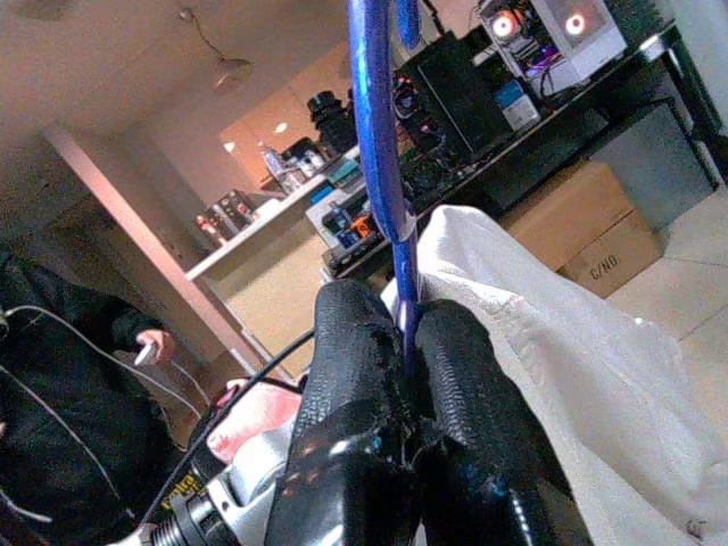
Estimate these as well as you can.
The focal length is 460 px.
**Question:** Give me the range from the camera to the spot at column 362, row 328.
**Answer:** approx. 0.070 metres

**Question:** Depth to the spot at column 361, row 328, please.
**Answer:** approx. 0.070 metres

**Question:** The spot at column 362, row 328 and the spot at column 511, row 393: distance?
**Answer:** approx. 0.024 metres

